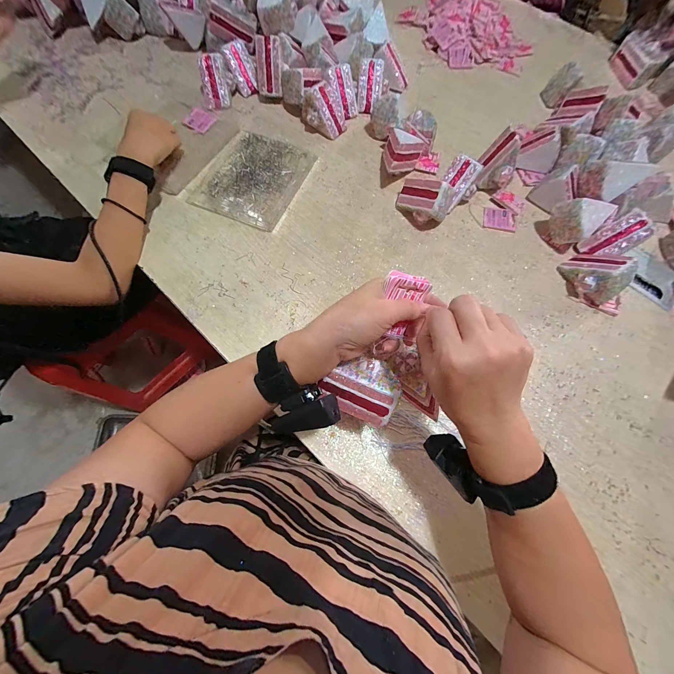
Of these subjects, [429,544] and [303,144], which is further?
[303,144]

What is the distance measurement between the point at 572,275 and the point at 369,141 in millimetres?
454

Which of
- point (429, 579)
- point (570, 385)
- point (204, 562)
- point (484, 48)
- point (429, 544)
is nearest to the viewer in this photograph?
point (204, 562)

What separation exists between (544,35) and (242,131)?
2.687 feet

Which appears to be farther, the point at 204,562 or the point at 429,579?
the point at 429,579

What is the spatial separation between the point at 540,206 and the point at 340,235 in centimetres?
37.2

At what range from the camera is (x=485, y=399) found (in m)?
0.219

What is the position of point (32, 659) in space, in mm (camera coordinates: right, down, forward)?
(-122, 129, 114)

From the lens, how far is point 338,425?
40.3 cm

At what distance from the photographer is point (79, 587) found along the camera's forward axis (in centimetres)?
13.8

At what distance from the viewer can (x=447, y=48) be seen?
65.5cm

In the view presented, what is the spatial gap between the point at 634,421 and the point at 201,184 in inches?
31.67

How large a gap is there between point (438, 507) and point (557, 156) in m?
0.642

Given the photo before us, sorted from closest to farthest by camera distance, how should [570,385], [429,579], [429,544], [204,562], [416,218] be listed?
[204,562], [429,579], [429,544], [570,385], [416,218]

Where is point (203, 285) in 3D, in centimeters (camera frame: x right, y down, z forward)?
(-22.1, -8.4, 46.9)

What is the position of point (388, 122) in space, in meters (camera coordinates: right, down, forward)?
(0.098, -0.411, 0.544)

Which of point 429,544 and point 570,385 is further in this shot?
point 570,385

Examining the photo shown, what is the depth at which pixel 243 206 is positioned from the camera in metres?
0.519

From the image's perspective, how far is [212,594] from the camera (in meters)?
0.155

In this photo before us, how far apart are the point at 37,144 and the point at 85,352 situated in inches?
22.94

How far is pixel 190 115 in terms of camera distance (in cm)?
58.2

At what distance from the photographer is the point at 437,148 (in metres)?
0.578

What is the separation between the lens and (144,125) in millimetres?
462
